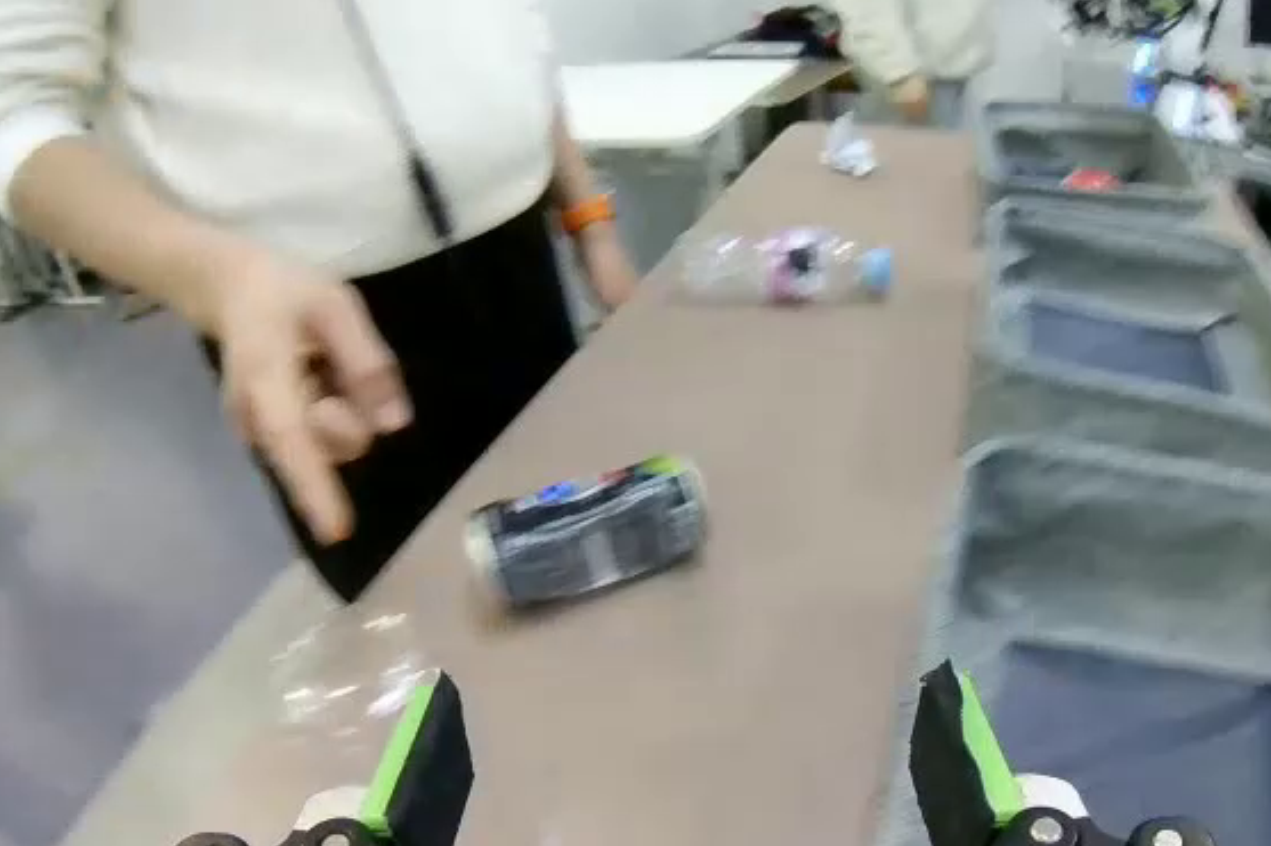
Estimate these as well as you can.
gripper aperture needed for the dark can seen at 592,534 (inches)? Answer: 2.2 in
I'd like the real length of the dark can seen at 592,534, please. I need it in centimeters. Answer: 11.5 cm
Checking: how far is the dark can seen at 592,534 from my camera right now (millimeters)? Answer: 392 mm
